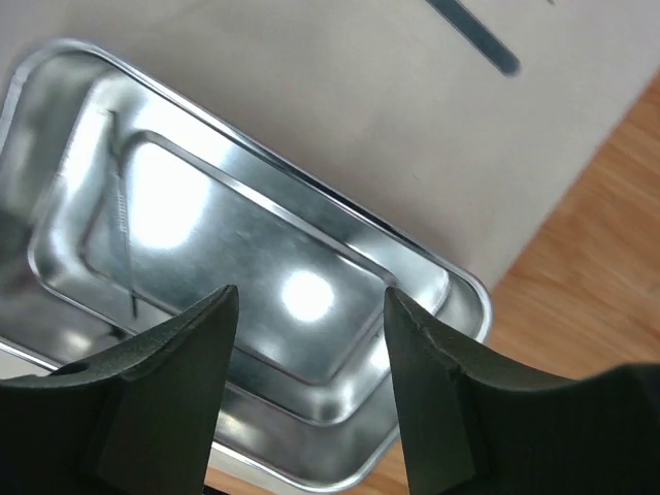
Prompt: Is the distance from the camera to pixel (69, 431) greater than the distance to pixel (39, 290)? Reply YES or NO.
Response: NO

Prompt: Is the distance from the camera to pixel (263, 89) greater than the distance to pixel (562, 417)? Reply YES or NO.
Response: YES

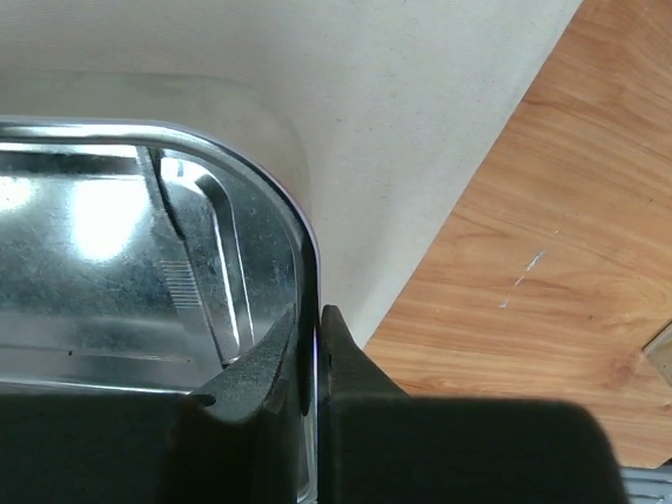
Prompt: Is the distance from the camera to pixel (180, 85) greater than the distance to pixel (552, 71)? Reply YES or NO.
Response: NO

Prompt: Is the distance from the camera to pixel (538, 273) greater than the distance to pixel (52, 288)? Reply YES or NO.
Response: YES

